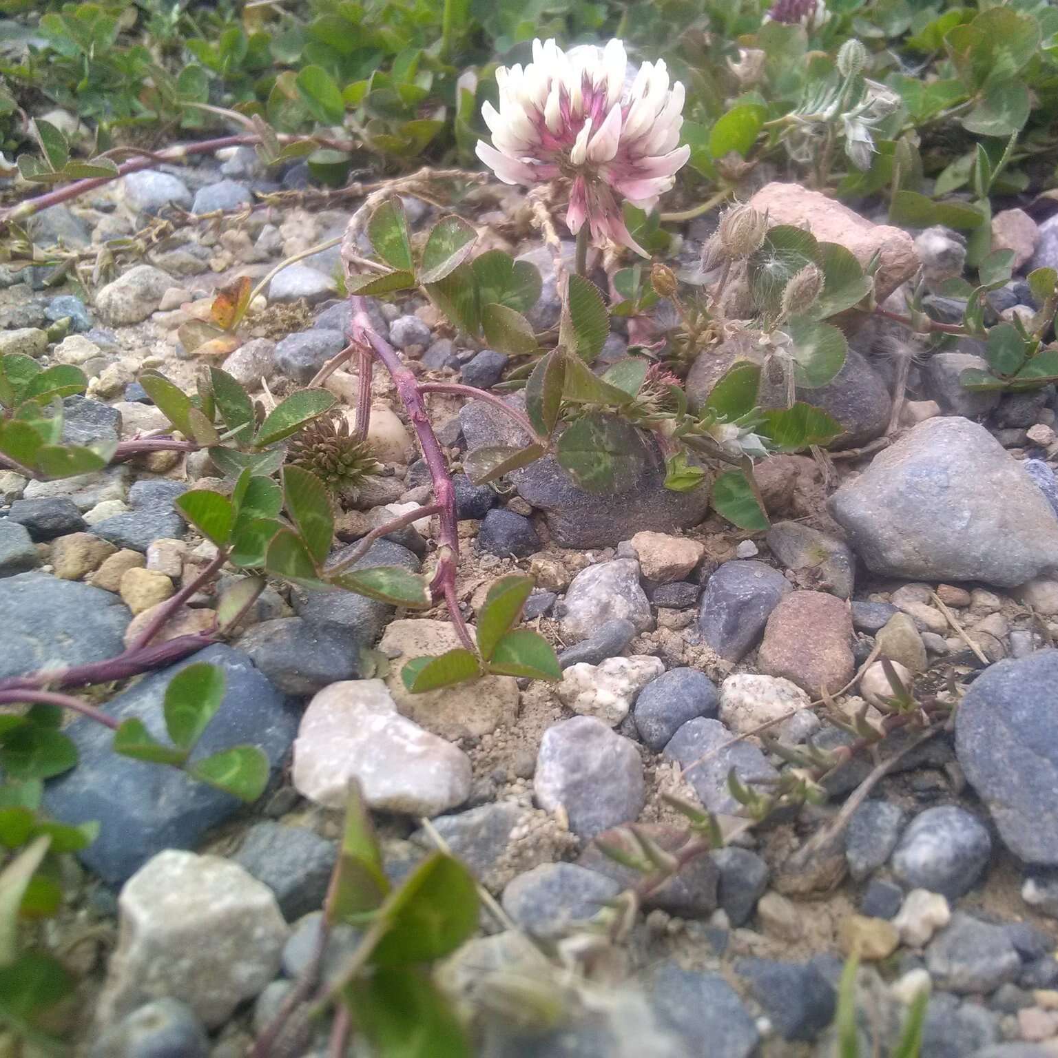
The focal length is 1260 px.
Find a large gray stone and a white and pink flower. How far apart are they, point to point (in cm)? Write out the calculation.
Large gray stone: at (161, 789), depth ≈ 10.7 cm
White and pink flower: at (589, 131), depth ≈ 13.7 cm
Gap across the image ≈ 7.5 cm
Depth gap = 13.7 − 10.7 = 3.0 cm
Straight-line distance = √(gap across the image² + depth gap²) = √(7.5² + 3.0²) = 8.1 cm
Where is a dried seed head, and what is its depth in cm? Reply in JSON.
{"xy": [332, 453], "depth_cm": 13.7}
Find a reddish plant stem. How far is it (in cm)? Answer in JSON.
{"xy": [129, 168], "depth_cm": 18.3}
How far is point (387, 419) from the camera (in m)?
0.147
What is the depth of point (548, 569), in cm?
13.5
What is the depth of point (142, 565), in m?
0.131
